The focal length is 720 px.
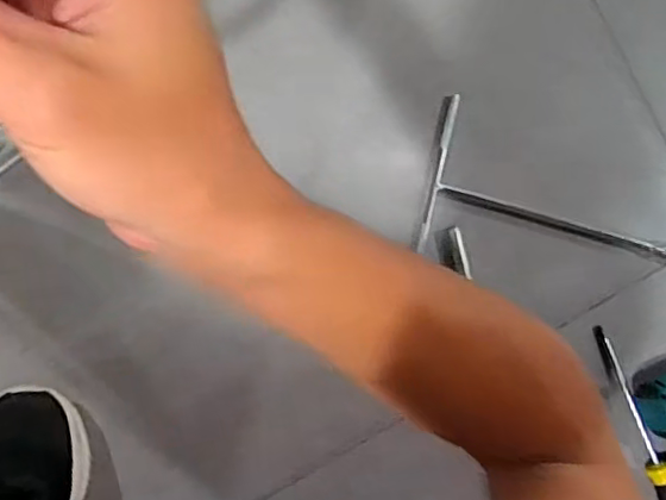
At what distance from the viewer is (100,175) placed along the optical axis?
0.185 meters

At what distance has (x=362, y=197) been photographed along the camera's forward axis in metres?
0.670

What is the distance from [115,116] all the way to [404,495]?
0.564 meters

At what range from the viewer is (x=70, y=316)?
65.8 cm

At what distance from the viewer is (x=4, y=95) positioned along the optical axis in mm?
172

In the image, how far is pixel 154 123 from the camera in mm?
183

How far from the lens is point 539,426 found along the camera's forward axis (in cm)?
30.0

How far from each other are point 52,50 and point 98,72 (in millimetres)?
10

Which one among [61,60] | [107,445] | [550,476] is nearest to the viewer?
[61,60]

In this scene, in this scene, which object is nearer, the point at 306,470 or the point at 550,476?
the point at 550,476

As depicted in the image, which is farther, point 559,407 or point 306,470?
point 306,470

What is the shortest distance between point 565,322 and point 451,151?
0.197 m

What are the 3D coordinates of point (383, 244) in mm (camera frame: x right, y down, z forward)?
(18, -2, 250)

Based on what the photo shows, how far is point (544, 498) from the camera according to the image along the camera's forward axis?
29.7cm

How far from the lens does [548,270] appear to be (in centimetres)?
67.7

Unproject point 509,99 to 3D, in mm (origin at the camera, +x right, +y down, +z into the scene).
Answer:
(171, -145, 696)

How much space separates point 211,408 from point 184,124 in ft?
1.726

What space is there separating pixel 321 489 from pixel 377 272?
0.480 m

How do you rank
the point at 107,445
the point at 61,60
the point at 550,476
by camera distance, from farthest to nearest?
the point at 107,445 > the point at 550,476 > the point at 61,60

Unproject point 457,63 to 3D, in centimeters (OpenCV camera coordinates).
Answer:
(12.1, -17.9, 70.0)

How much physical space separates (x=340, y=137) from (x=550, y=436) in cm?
41.3

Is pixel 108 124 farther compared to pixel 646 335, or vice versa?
pixel 646 335

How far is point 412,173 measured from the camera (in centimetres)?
67.9
